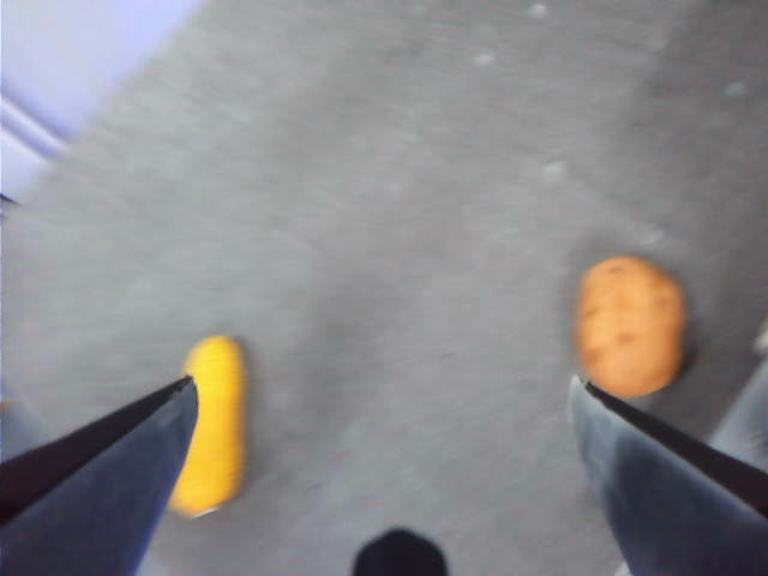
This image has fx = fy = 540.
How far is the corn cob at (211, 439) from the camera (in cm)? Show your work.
Actual span ~ 13.7 cm
Edge pixels: (204, 513), (223, 336)
Span in the image = sqrt((223 - 204)**2 + (513 - 336)**2) = 178 px
Depth = focal length * actual span / span in the image = 540 * 13.7 / 178 = 41.6 cm
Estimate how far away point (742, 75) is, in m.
0.422
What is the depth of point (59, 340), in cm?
52.9
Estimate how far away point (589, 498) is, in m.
0.344
